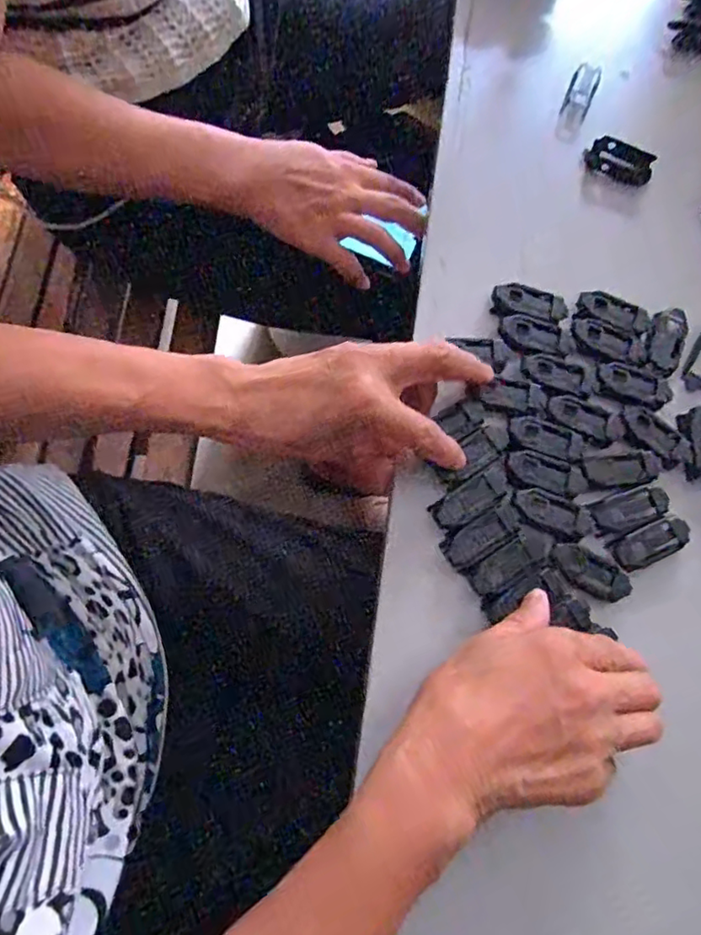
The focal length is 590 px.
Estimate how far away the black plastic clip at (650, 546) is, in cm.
36.0
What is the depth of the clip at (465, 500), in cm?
35.9
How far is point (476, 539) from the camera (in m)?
0.350
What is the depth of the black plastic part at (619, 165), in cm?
43.3
